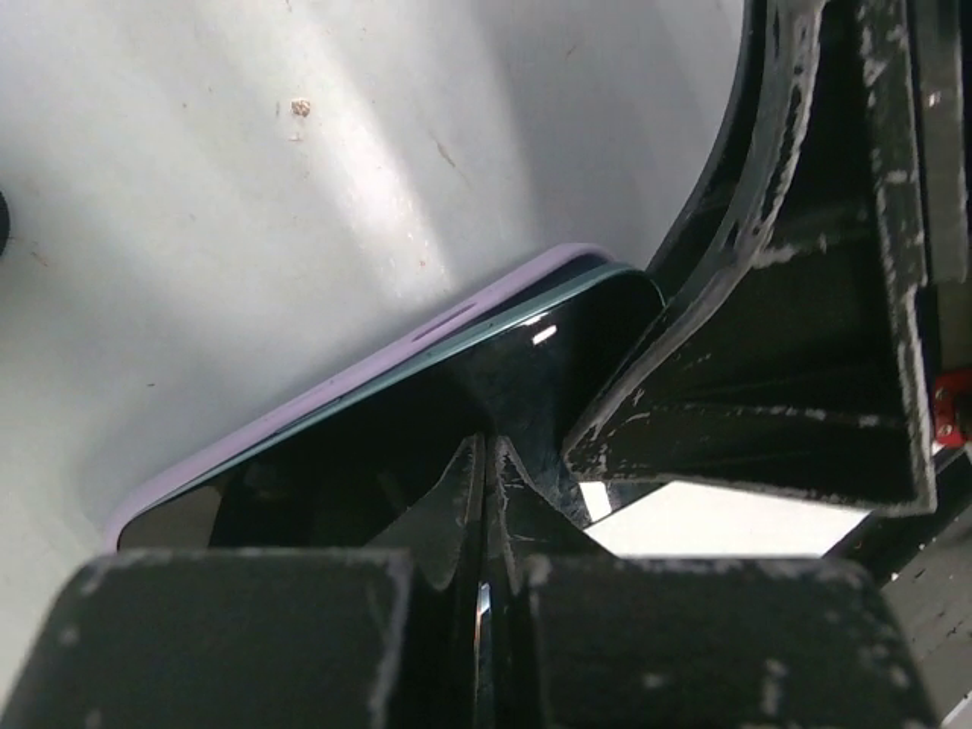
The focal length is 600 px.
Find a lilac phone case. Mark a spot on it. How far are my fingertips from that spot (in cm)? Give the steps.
Where the fingertips would meet: pixel (480, 438), depth ≈ 14.9 cm
Lilac phone case: pixel (154, 492), depth ≈ 14.0 cm
Forward = object depth - fingertip depth = 14.0 - 14.9 = -0.9 cm
Right of the fingertips ≈ -7.7 cm
Down from the fingertips ≈ 1.2 cm
Distance = √(forward² + right² + down²) = √((-0.9)² + (-7.7)² + 1.2²) = 7.8 cm
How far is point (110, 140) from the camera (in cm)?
12.2
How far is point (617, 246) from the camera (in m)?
0.174
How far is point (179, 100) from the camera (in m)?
0.125
